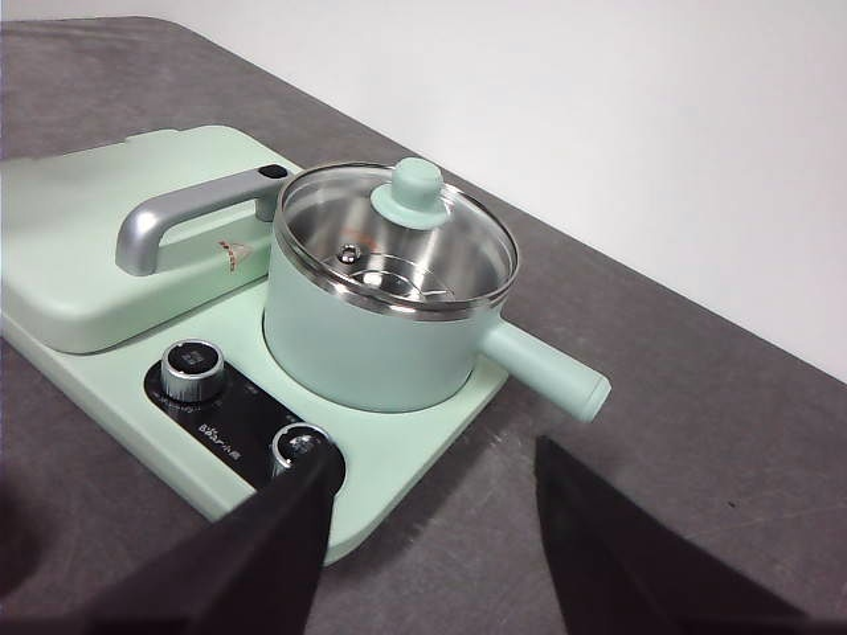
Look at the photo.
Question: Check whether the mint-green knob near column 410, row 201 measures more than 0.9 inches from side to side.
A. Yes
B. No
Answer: A.

